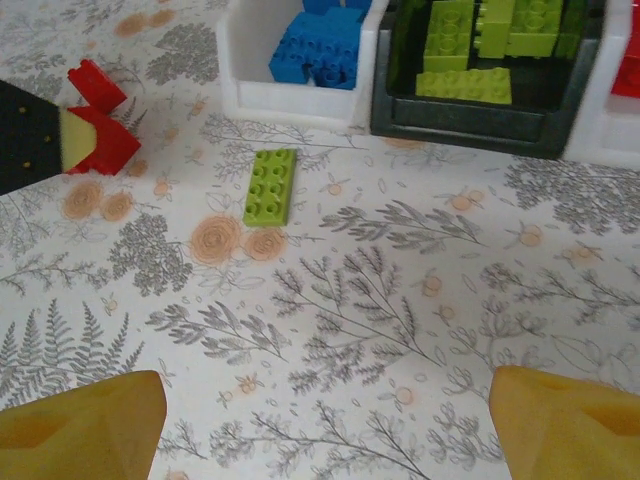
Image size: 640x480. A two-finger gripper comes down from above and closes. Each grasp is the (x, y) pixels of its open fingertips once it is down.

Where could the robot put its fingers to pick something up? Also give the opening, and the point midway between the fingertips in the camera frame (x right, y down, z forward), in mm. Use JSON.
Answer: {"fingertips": [[239, 190], [306, 187]], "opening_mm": 54, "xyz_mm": [-39, -39, 300]}

